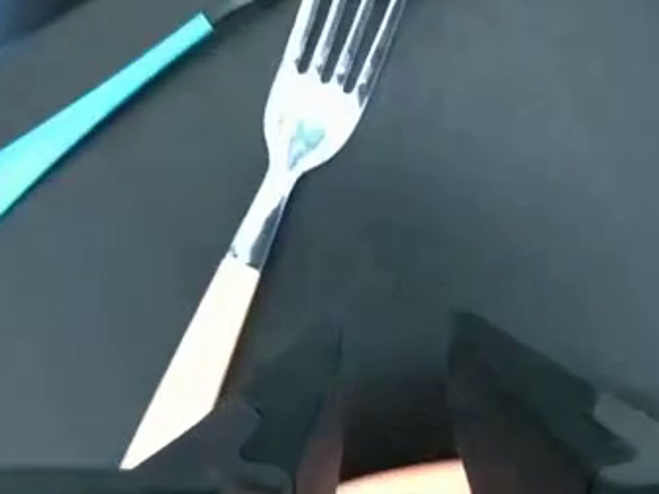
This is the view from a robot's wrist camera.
(1) The blue-handled spoon located at column 36, row 149 is how far from the camera? In millimeters, please.
Solution: From where the picture was taken, the blue-handled spoon located at column 36, row 149 is about 170 mm away.
(2) If I drew a straight line from the spot at column 204, row 165 to the blue-handled spoon located at column 36, row 149, how long would it be? In millimeters, please.
Solution: Going straight from the spot at column 204, row 165 to the blue-handled spoon located at column 36, row 149 covers 46 mm.
(3) If you measured straight from the spot at column 616, row 304 to the tan-handled fork located at column 291, row 149 with a ruler, what would you get? In millimeters, please.
Solution: As the crow flies, the spot at column 616, row 304 to the tan-handled fork located at column 291, row 149 is 92 mm.
(4) Please tell me the depth of the tan-handled fork located at column 291, row 149 as seen from the camera. In millimeters, please.
Solution: Along the camera's viewing axis, the tan-handled fork located at column 291, row 149 is 165 mm out.
